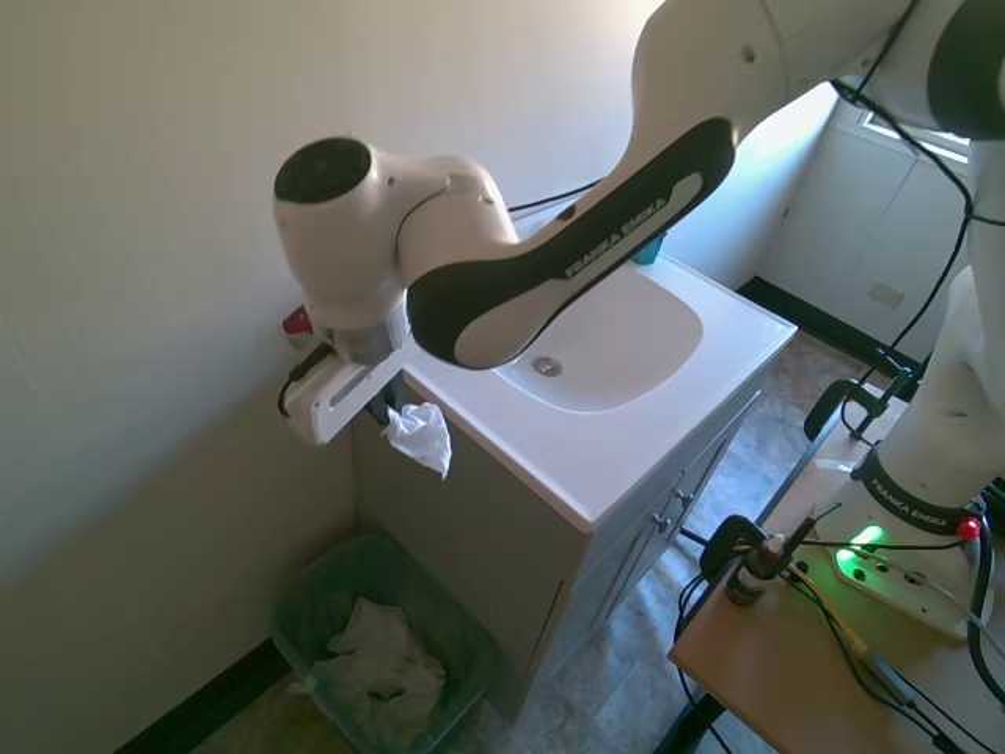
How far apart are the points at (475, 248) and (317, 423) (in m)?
0.238
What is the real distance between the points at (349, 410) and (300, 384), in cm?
7.1
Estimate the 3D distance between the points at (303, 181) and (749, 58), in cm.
30.1
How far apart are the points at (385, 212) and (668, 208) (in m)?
0.199
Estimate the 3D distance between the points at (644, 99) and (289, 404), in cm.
37.0
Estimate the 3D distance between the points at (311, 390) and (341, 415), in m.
0.058
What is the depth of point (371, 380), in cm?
59.7
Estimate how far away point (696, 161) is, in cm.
39.0
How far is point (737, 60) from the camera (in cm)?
38.5
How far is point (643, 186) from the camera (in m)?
0.390
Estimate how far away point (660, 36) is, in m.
0.402
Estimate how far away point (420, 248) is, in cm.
44.3
